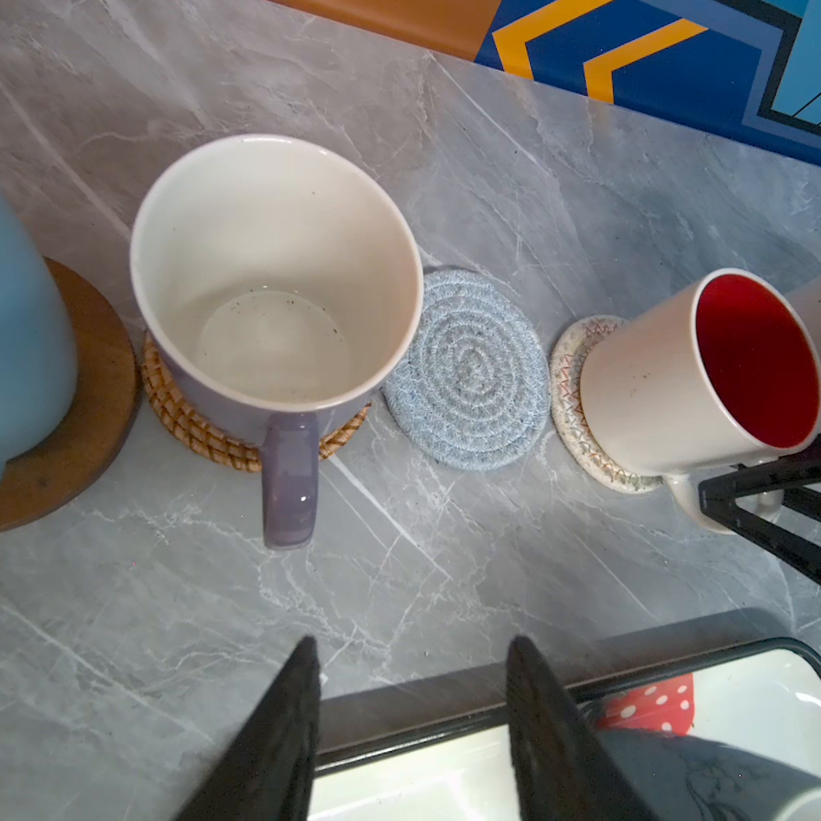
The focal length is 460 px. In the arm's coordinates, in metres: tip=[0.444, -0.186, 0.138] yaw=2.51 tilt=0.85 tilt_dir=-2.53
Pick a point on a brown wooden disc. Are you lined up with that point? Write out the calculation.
Brown wooden disc: pixel (65, 463)
Going straight down, the gripper lands at: (316, 617)
Offset right in the picture ≈ -0.100 m
Offset up in the picture ≈ 0.056 m
Picture right, in the arm's axes = (cos(yaw), sin(yaw)) = (cos(2.51), sin(2.51)) = (-0.807, 0.590)
Picture up, in the arm's axes = (-sin(yaw), cos(yaw)) = (-0.590, -0.807)
Move = offset right × picture right + offset up × picture up = -0.100 × (-0.807, 0.590) + 0.056 × (-0.590, -0.807) = (0.048, -0.104) m
Goal = tip + move = (0.444, -0.186) + (0.048, -0.104) = (0.492, -0.290) m
Distance to move = √(0.048² + (-0.104)²) = 0.115 m
Lined up (within 0.02 m)? 0.115 ≥ 0.02, so no
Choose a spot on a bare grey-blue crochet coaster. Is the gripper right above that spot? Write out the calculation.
Bare grey-blue crochet coaster: pixel (466, 391)
Going straight down, the gripper lands at: (316, 617)
Offset right in the picture ≈ 0.074 m
Offset up in the picture ≈ 0.104 m
Picture right, in the arm's axes = (cos(yaw), sin(yaw)) = (cos(2.51), sin(2.51)) = (-0.807, 0.590)
Picture up, in the arm's axes = (-sin(yaw), cos(yaw)) = (-0.590, -0.807)
Move = offset right × picture right + offset up × picture up = 0.074 × (-0.807, 0.590) + 0.104 × (-0.590, -0.807) = (-0.121, -0.040) m
Goal = tip + move = (0.444, -0.186) + (-0.121, -0.040) = (0.323, -0.226) m
Distance to move = √((-0.121)² + (-0.040)²) = 0.127 m
Lined up (within 0.02 m)? 0.127 ≥ 0.02, so no
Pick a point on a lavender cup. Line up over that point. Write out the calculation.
Lavender cup: pixel (275, 252)
Going straight down, the gripper lands at: (316, 617)
Offset right in the picture ≈ -0.032 m
Offset up in the picture ≈ 0.139 m
Picture right, in the arm's axes = (cos(yaw), sin(yaw)) = (cos(2.51), sin(2.51)) = (-0.807, 0.590)
Picture up, in the arm's axes = (-sin(yaw), cos(yaw)) = (-0.590, -0.807)
Move = offset right × picture right + offset up × picture up = -0.032 × (-0.807, 0.590) + 0.139 × (-0.590, -0.807) = (-0.056, -0.131) m
Goal = tip + move = (0.444, -0.186) + (-0.056, -0.131) = (0.388, -0.317) m
Distance to move = √((-0.056)² + (-0.131)²) = 0.142 m
Lined up to begin with (within 0.02 m)? 0.142 ≥ 0.02, so no
